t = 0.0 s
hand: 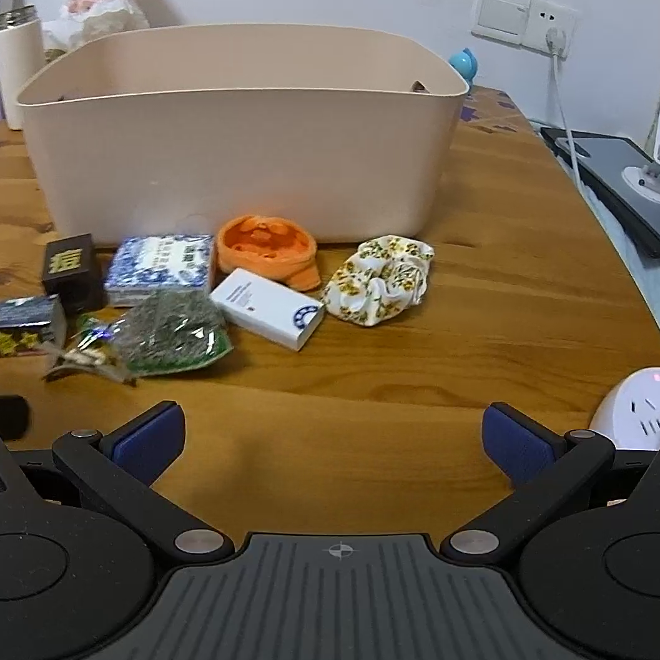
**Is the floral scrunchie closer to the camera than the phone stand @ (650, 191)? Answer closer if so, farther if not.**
closer

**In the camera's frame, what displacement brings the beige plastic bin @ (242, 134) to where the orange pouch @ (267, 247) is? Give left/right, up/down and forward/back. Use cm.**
0.8 centimetres right, 5.9 centimetres down, 5.2 centimetres forward

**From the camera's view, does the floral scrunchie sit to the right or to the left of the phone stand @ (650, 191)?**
left

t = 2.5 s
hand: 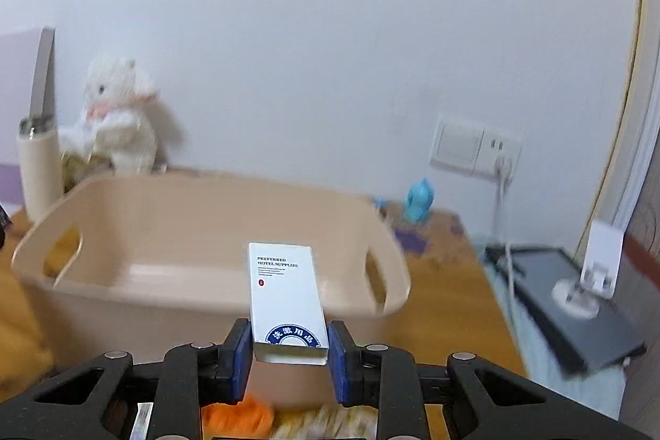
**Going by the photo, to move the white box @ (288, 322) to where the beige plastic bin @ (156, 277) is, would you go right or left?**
left

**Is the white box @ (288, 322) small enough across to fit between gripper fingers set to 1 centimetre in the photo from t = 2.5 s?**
no

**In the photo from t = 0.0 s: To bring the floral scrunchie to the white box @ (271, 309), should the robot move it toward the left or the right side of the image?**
left

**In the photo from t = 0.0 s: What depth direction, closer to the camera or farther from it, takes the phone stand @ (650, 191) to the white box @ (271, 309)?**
closer

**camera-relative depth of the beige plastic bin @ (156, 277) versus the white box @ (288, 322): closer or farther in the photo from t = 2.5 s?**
farther

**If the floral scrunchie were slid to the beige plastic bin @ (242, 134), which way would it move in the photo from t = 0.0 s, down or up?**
up

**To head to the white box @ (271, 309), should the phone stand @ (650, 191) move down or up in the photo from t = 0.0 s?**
down

